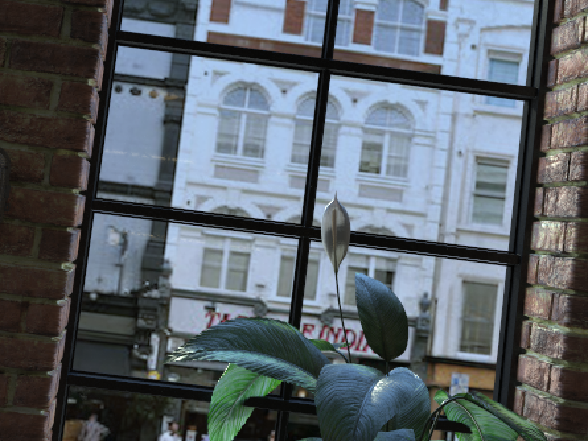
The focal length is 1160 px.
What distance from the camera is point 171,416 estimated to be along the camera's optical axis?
92.1 inches

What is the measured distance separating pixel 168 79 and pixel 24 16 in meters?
0.40

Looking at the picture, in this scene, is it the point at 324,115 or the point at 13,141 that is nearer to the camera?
the point at 13,141

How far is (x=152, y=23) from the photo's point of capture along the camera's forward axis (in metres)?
2.33

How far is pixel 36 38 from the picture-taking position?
6.66 feet

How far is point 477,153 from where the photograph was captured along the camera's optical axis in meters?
2.42

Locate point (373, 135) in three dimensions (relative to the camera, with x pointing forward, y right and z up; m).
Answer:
(2.39, 0.16, 0.18)

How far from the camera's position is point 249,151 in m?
2.36

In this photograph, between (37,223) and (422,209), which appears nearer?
(37,223)

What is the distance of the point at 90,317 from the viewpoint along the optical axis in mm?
2318

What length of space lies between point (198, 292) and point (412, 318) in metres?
0.44

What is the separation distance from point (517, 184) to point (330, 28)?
0.50 m

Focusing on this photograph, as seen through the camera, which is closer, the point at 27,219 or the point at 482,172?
the point at 27,219

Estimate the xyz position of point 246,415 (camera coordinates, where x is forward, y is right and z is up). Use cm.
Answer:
(234, -9, -38)

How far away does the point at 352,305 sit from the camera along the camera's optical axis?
2.39m

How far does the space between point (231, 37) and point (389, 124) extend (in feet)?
1.21

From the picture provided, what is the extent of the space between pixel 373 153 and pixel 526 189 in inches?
12.5

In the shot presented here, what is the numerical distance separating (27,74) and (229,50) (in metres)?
0.46

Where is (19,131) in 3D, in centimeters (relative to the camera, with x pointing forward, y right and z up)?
(201, -48, 16)

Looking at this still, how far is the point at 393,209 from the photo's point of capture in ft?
7.87

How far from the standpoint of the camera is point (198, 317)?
2.35 m
